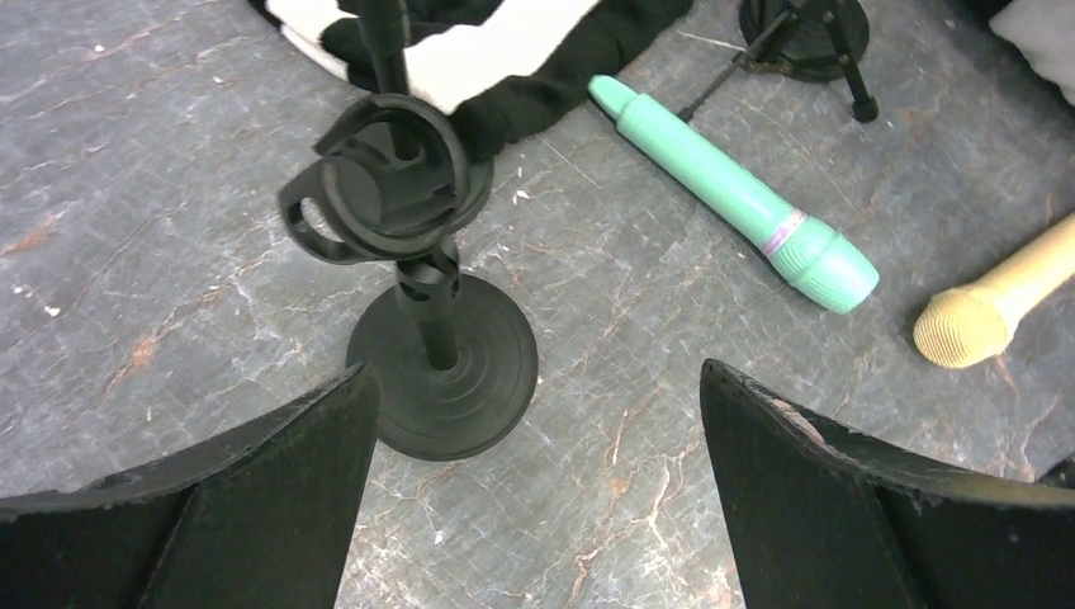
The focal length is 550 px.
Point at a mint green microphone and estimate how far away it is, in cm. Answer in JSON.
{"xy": [815, 259], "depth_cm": 34.5}
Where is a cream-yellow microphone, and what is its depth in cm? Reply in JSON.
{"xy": [972, 316], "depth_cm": 34.4}
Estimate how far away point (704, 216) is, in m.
0.389
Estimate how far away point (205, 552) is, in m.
0.072
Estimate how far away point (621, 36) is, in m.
0.396
